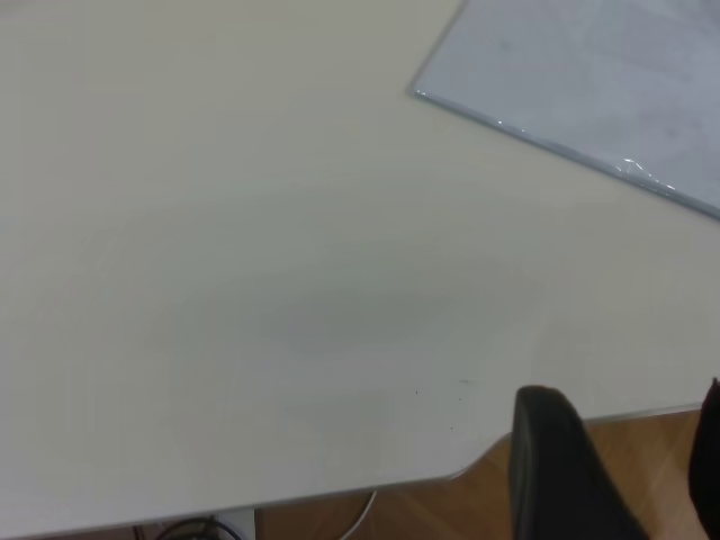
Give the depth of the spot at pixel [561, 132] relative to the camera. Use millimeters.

562 mm

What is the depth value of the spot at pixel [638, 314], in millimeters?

496 mm

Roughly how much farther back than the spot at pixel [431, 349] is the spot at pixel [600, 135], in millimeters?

73 mm

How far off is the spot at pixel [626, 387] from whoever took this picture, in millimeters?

474 mm

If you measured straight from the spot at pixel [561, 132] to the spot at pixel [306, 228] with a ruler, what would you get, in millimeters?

222 mm

